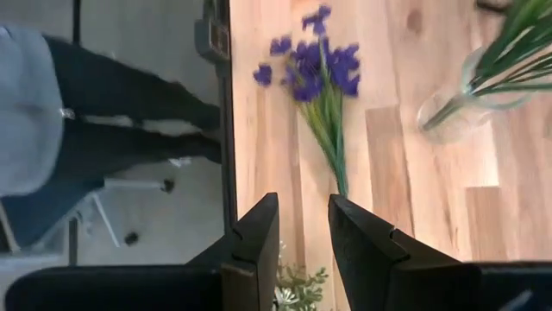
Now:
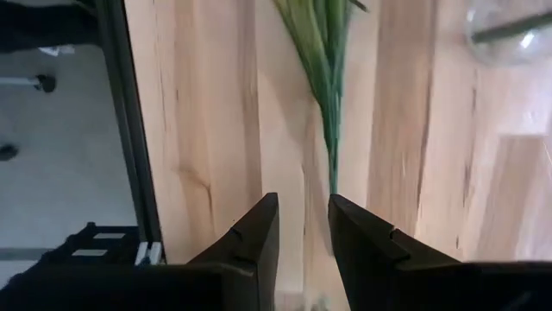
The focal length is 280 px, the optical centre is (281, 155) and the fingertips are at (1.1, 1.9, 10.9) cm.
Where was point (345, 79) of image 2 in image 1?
[348, 158]
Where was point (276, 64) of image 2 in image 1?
[309, 151]
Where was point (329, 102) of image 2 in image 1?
[336, 166]
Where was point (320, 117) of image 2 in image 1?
[335, 179]
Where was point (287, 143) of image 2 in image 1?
[318, 200]
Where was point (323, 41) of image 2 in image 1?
[328, 134]
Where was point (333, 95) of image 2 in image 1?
[338, 163]
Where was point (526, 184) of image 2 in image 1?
[499, 224]
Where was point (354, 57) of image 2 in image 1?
[354, 144]
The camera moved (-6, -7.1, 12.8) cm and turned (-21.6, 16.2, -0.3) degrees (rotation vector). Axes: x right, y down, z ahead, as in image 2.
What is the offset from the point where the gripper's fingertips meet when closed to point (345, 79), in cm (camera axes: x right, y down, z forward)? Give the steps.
Match in image 1: (348, 158)
Lens distortion: small
Corrected for the turn = (348, 158) rotated by (21.6, -16.2, 0.3) degrees = (269, 48)
Shift in x = 269 − 345 = -76 px
Pixels from centre = 269 − 281 = -12 px
Depth = (focal length × move right − pixels from centre × move ahead) ÷ shift = (280 × (-6) − (-12) × 12.8) ÷ (-76) = (-1680 − (-153.6)) ÷ (-76) = -1526.4 ÷ (-76) = 20.1 cm
Right of the camera = (x − centre x) × depth ÷ focal length = (345 − 281) × 20.1 ÷ 280 = 4.6 cm
Down from the camera = (y − centre y) × depth ÷ focal length = (79 − 155) × 20.1 ÷ 280 = -5.5 cm
Offset = (right, down, depth) − fingertips = (4.6, -5.5, 20.1) − (1.1, 1.9, 10.9) = (3.5, -7.4, 9.2) cm
If I closed now, would that point be between the fingertips? no
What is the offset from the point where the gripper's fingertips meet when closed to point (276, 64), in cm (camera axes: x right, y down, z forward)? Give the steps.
Match in image 1: (309, 151)
Lens distortion: small
Corrected for the turn = (309, 151) rotated by (21.6, -16.2, 0.3) degrees = (227, 38)
Shift in x = 227 − 276 = -49 px
Pixels from centre = 227 − 281 = -54 px
Depth = (focal length × move right − pixels from centre × move ahead) ÷ shift = (280 × (-6) − (-54) × 12.8) ÷ (-49) = (-1680 − (-691.2)) ÷ (-49) = -988.8 ÷ (-49) = 20.2 cm
Right of the camera = (x − centre x) × depth ÷ focal length = (276 − 281) × 20.2 ÷ 280 = -0.4 cm
Down from the camera = (y − centre y) × depth ÷ focal length = (64 − 155) × 20.2 ÷ 280 = -6.6 cm
Offset = (right, down, depth) − fingertips = (-0.4, -6.6, 20.2) − (1.1, 1.9, 10.9) = (-1.5, -8.5, 9.3) cm
If I closed now, would that point be between the fingertips? no
